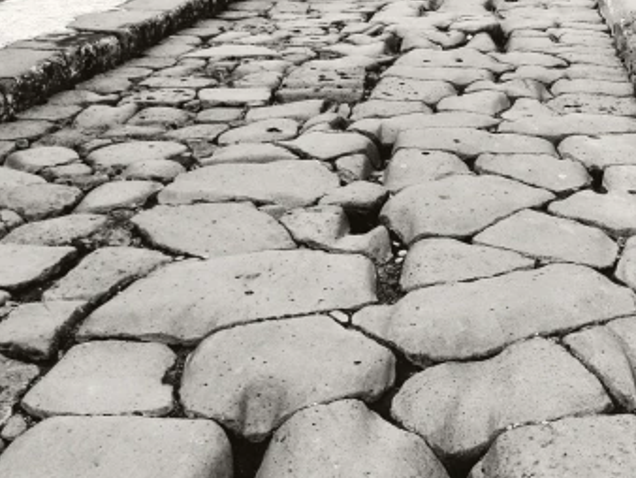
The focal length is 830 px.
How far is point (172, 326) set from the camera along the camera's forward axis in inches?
70.7

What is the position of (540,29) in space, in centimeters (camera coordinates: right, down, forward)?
(135, -127, 483)

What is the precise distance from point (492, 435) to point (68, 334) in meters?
0.91

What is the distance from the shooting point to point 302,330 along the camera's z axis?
1.73 m

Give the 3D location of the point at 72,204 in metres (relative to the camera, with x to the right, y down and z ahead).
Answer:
(-0.70, -0.11, 2.50)

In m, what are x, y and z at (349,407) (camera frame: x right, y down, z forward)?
(0.06, 0.29, 1.47)

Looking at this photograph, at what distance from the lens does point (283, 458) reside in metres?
1.38

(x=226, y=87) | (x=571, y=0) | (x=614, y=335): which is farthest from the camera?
(x=571, y=0)

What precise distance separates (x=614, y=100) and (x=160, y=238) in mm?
2093

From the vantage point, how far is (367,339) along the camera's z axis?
1.68 metres

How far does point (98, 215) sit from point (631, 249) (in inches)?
56.7

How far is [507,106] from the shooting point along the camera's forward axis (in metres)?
3.30

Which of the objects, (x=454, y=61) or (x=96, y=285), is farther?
(x=454, y=61)

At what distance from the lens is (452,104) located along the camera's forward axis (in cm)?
331

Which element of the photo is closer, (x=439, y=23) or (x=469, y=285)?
(x=469, y=285)

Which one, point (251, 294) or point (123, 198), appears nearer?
point (251, 294)

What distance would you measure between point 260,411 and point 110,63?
2989 mm

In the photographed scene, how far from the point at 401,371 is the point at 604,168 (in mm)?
1334

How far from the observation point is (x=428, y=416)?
1.45m

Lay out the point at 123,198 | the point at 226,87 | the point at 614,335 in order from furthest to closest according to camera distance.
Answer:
the point at 226,87 > the point at 123,198 > the point at 614,335

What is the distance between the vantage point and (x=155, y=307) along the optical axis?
73.5 inches

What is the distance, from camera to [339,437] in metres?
1.40

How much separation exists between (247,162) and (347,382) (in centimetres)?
134
